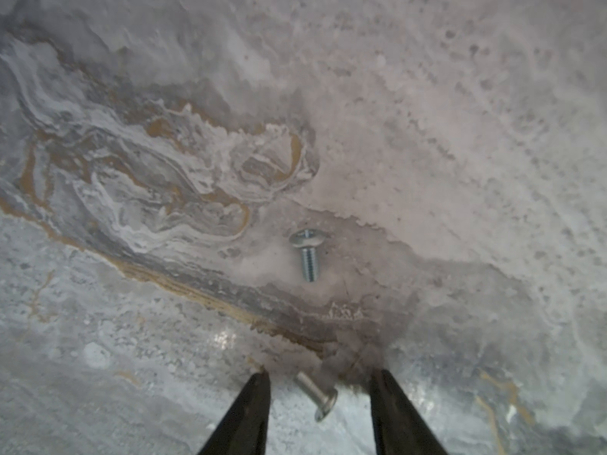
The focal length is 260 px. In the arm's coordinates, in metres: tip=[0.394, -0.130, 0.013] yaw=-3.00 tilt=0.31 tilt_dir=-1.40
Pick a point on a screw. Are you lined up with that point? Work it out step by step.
Screw: at (322, 396)
Where the gripper would land: (320, 379)
Error right in the picture ≈ 0.001 m
Error up in the picture ≈ -0.007 m
Picture right, in the arm's axes = (cos(yaw), sin(yaw)) = (cos(-3.00), sin(-3.00)) = (-0.990, -0.141)
Picture up, in the arm's axes = (-sin(yaw), cos(yaw)) = (0.141, -0.990)
Move = error right × picture right + error up × picture up = 0.001 × (-0.990, -0.141) + (-0.007) × (0.141, -0.990) = (-0.002, 0.007) m
Target = tip + move = (0.394, -0.130) + (-0.002, 0.007) = (0.392, -0.123) m
Distance to move = √((-0.002)² + 0.007²) = 0.007 m
Lined up (within 0.02 m)? 0.007 < 0.02, so yes
